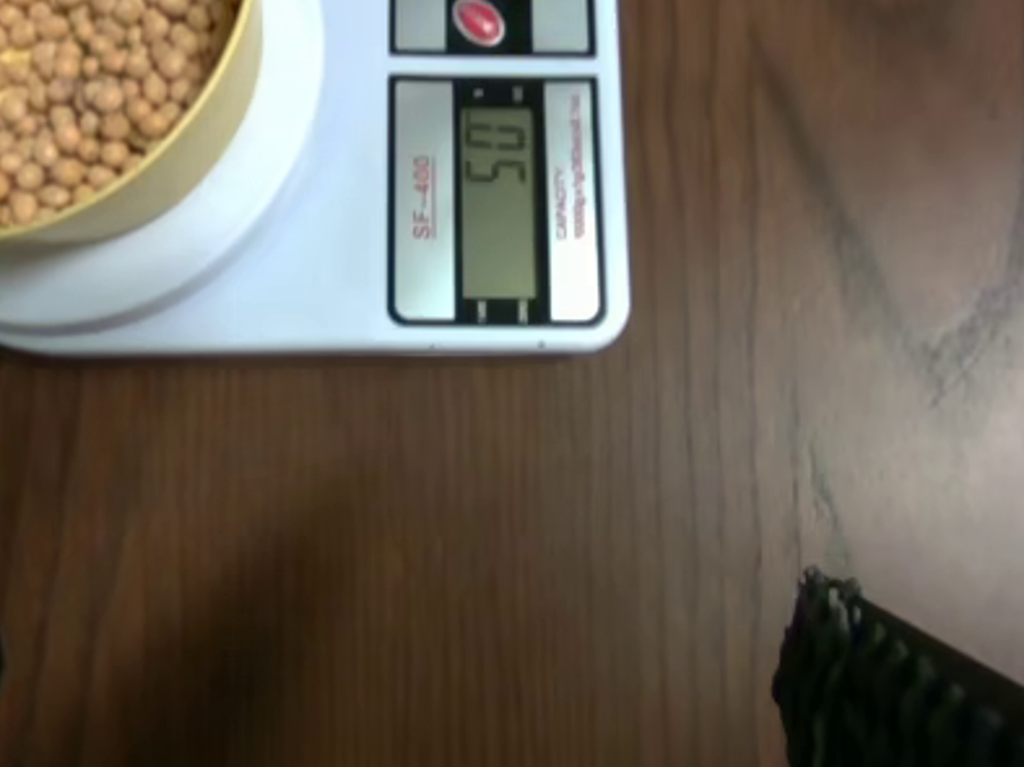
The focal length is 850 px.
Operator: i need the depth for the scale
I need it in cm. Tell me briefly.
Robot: Its depth is about 21.6 centimetres.
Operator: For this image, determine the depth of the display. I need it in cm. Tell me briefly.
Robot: Approximately 22.0 centimetres.
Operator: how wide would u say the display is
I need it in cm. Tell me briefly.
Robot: Roughly 1.8 centimetres.
